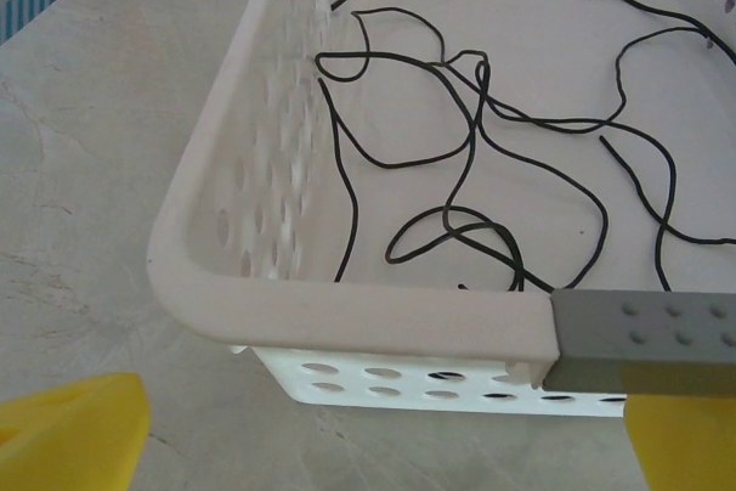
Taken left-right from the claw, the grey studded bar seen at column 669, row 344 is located 1.6 inches right.
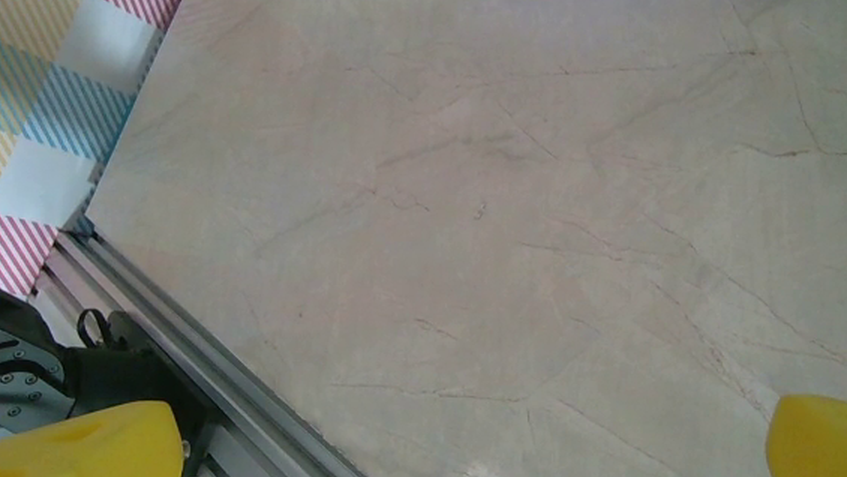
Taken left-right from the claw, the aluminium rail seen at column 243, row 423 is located 6.0 inches left.
